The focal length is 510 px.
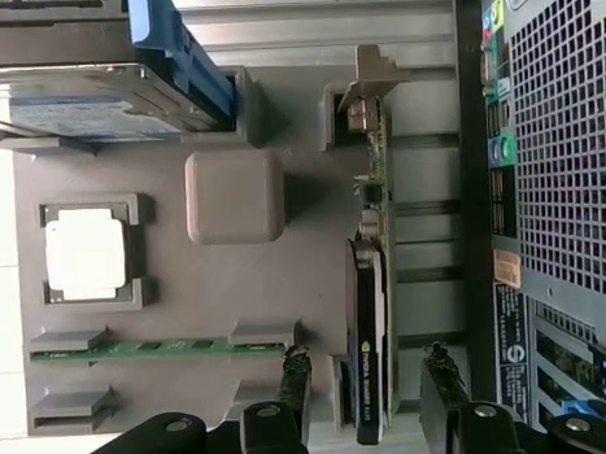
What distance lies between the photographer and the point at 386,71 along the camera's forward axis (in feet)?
0.568

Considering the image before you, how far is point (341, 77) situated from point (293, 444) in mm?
239

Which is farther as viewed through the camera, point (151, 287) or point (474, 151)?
point (151, 287)

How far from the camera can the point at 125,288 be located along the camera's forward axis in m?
0.292

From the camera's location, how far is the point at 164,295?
0.998ft

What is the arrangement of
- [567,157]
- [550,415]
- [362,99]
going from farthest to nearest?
[550,415]
[362,99]
[567,157]

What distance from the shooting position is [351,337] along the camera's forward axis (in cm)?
24.2

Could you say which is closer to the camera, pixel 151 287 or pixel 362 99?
pixel 362 99

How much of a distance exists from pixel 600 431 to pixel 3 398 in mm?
333

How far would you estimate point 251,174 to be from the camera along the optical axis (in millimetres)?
158

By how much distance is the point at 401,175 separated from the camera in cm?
30.0

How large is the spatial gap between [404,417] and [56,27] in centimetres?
26.8

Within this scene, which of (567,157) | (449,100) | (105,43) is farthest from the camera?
(449,100)

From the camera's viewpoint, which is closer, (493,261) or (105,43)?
(105,43)

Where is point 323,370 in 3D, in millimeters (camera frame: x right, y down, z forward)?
(13, 84, 303)

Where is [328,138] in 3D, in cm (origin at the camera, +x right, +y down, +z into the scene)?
(1.4, -4.6, 26.2)

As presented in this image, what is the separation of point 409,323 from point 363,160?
102 millimetres

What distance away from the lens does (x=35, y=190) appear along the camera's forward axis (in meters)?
0.304

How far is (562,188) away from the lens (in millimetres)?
194

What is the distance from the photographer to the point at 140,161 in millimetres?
299

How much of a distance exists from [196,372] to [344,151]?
15.6cm

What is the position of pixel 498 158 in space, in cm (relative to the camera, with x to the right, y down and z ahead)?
(10.3, -3.6, 26.1)

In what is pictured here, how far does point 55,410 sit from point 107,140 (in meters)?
0.149
